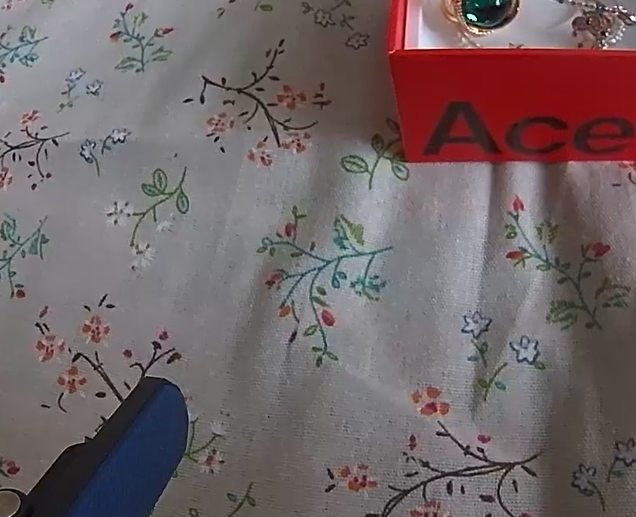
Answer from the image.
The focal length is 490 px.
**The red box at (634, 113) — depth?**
Looks like 15.8 centimetres.

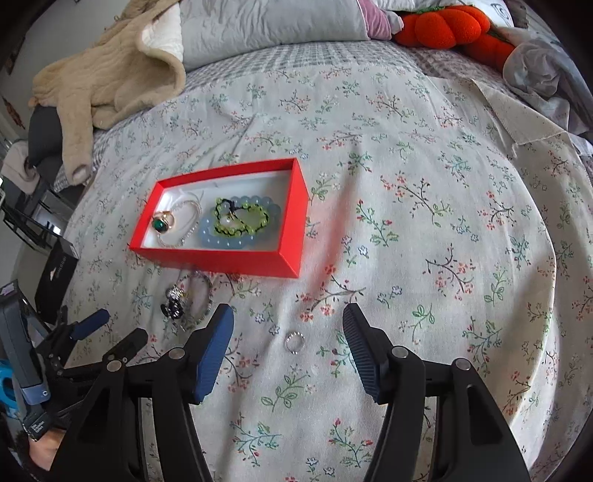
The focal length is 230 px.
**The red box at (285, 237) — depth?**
Looks like 16.6 centimetres.

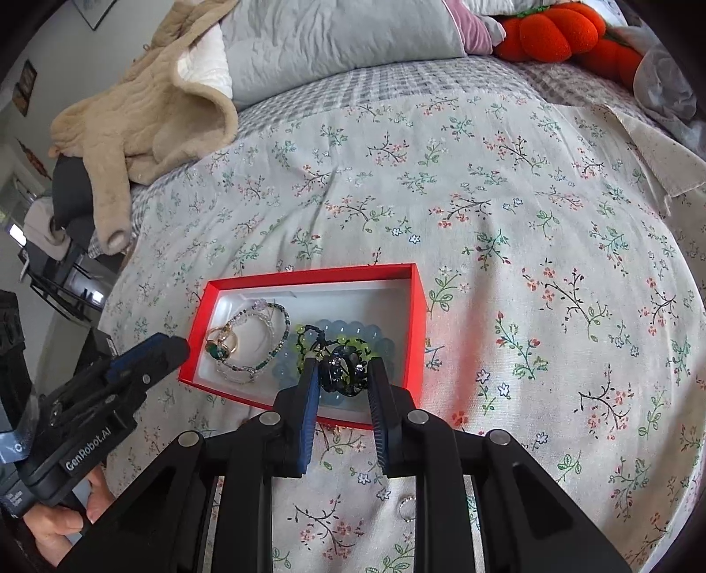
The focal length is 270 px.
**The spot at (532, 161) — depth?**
Looks like 23.4 centimetres.

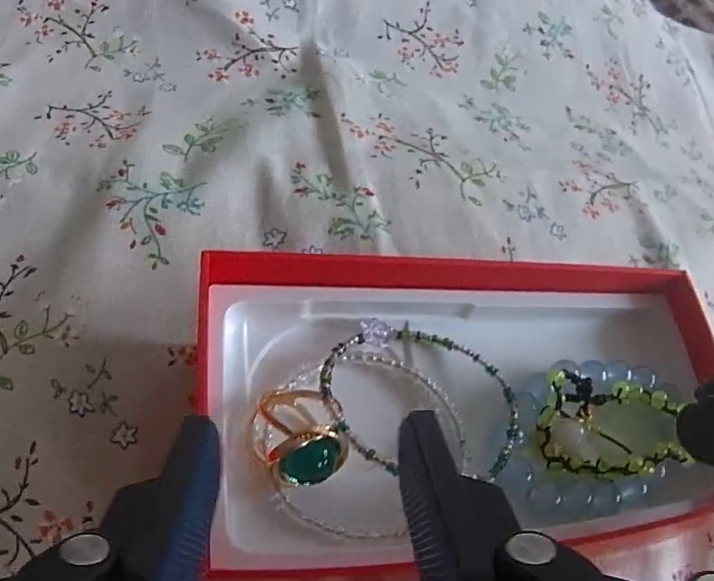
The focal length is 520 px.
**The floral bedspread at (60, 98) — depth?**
Looks like 28.4 centimetres.

